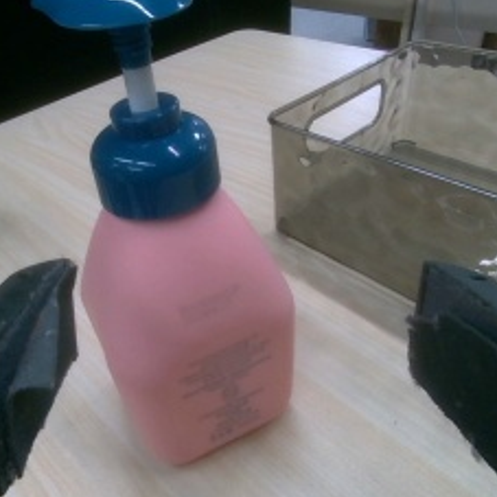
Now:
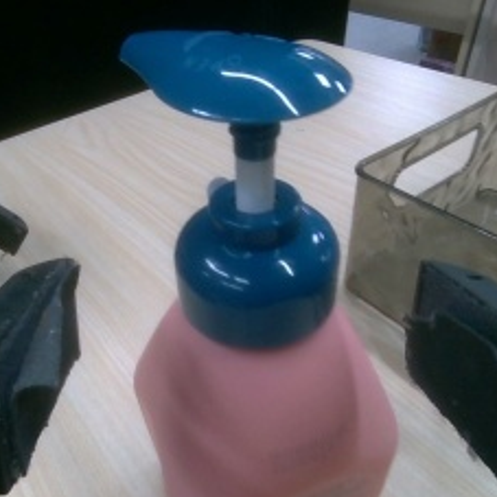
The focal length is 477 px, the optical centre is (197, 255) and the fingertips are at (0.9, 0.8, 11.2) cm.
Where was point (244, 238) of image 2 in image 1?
[139, 133]
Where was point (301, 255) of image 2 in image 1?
[183, 142]
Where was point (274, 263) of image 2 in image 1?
[164, 149]
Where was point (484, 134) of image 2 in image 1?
[388, 89]
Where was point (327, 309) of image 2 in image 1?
[212, 186]
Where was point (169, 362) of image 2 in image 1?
[101, 254]
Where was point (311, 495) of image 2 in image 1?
[222, 349]
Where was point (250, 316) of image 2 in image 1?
[150, 190]
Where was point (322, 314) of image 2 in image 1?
[208, 189]
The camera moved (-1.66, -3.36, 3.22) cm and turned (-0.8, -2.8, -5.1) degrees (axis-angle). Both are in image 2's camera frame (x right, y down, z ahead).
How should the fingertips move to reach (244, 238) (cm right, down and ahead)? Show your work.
Match in image 1: (139, 133)
Lens distortion: small
Corrected for the turn = (139, 133) rotated by (0.8, 2.8, 5.1) degrees = (174, 123)
Disparity in y = 123 - 238 = -115 px
Pixels from centre = 123 - 255 = -132 px
Depth = (focal length * move down - pixels from centre * move ahead) / disparity = (477 * (-3.36) - (-132) * 3.22) / (-115) = (-1602.72 - (-425.04)) / (-115) = -1177.68 / (-115) = 10.2 cm
Right of the camera = (x - centre x) * depth / focal length = (244 - 197) * 10.2 / 477 = 1.0 cm
Down from the camera = (y - centre y) * depth / focal length = (238 - 255) * 10.2 / 477 = -0.4 cm
Offset = (right, down, depth) - fingertips = (1.0, -0.4, 10.2) - (0.9, 0.8, 11.2) = (0.1, -1.2, -1.0) cm
Between the fingers? maybe
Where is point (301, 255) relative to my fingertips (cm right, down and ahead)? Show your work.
Match in image 1: (183, 142)
Lens distortion: small
Corrected for the turn = (183, 142) rotated by (0.8, 2.8, 5.1) degrees = (217, 135)
Disparity in y = 135 - 255 = -120 px
Pixels from centre = 135 - 255 = -120 px
Depth = (focal length * move down - pixels from centre * move ahead) / disparity = (477 * (-3.36) - (-120) * 3.22) / (-120) = (-1602.72 - (-386.4)) / (-120) = -1216.32 / (-120) = 10.1 cm
Right of the camera = (x - centre x) * depth / focal length = (301 - 197) * 10.1 / 477 = 2.2 cm
Down from the camera = (y - centre y) * depth / focal length = (255 - 255) * 10.1 / 477 = 0.0 cm
Offset = (right, down, depth) - fingertips = (2.2, 0.0, 10.1) - (0.9, 0.8, 11.2) = (1.3, -0.8, -1.1) cm
Between the fingers? maybe
